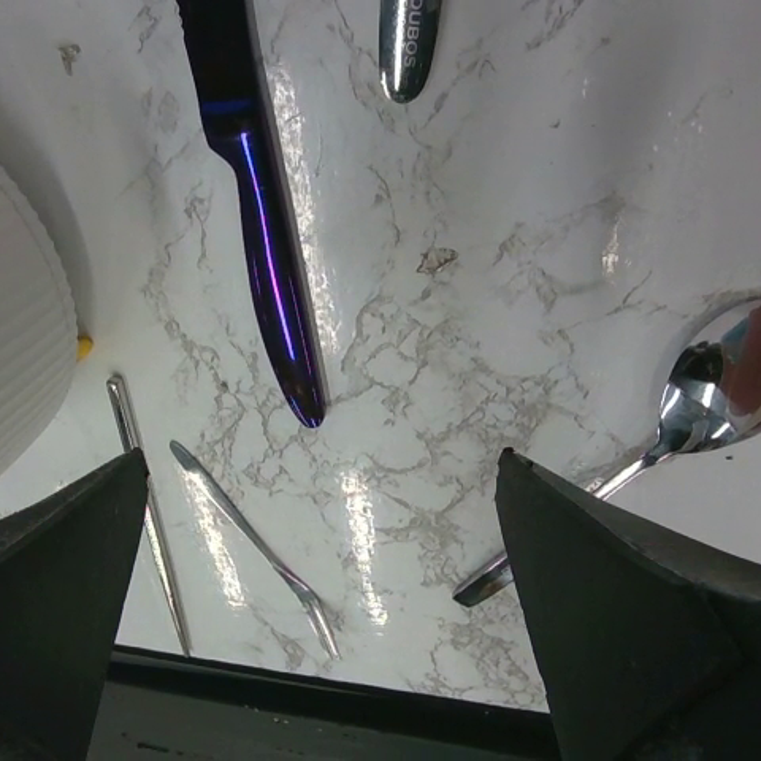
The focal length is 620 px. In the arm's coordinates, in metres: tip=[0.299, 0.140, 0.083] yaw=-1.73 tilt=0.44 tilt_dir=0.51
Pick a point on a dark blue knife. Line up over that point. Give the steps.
Dark blue knife: at (219, 27)
Going straight down, the gripper lands at: (380, 338)
Error right in the image: about -0.046 m
Error up in the image: about 0.092 m
Image right, in the arm's axes = (cos(yaw), sin(yaw)) = (cos(-1.73), sin(-1.73)) = (-0.159, -0.987)
Image up, in the arm's axes = (-sin(yaw), cos(yaw)) = (0.987, -0.159)
Move = error right * image right + error up * image up = -0.046 * (-0.159, -0.987) + 0.092 * (0.987, -0.159) = (0.098, 0.031) m
New position = tip + move = (0.299, 0.140) + (0.098, 0.031) = (0.397, 0.171) m
Distance to move = sqrt(0.098^2 + 0.031^2) = 0.103 m
Lined up before moving (within 0.02 m)? 0.103 >= 0.02, so no
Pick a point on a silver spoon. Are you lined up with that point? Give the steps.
Silver spoon: at (750, 365)
Going straight down, the gripper lands at: (380, 338)
Error right in the image: about 0.109 m
Error up in the image: about 0.006 m, ignoring height (the point only appears below the landing spot because of the viewpoint)
Image right, in the arm's axes = (cos(yaw), sin(yaw)) = (cos(-1.73), sin(-1.73)) = (-0.159, -0.987)
Image up, in the arm's axes = (-sin(yaw), cos(yaw)) = (0.987, -0.159)
Move = error right * image right + error up * image up = 0.109 * (-0.159, -0.987) + 0.006 * (0.987, -0.159) = (-0.011, -0.109) m
New position = tip + move = (0.299, 0.140) + (-0.011, -0.109) = (0.288, 0.031) m
Distance to move = sqrt((-0.011)^2 + (-0.109)^2) = 0.110 m
Lined up (within 0.02 m)? 0.110 >= 0.02, so no
